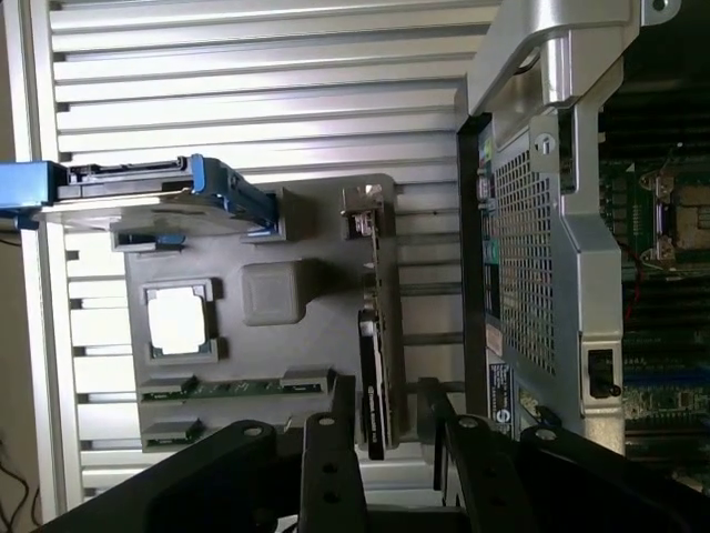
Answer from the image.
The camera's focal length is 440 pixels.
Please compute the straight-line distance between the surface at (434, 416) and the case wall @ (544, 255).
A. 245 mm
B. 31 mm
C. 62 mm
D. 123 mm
D
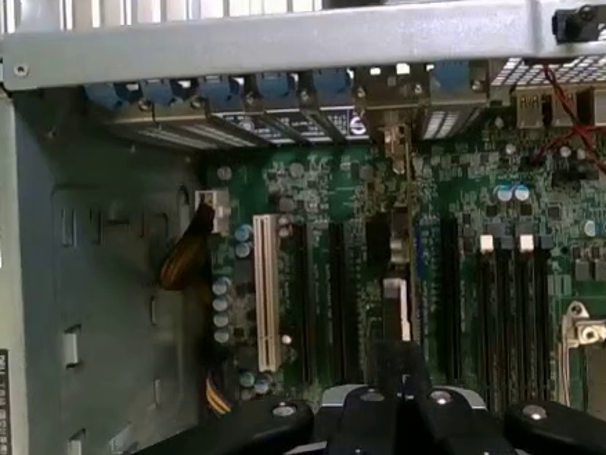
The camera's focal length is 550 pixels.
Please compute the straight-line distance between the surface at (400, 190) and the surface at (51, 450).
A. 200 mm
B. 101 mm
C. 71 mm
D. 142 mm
A
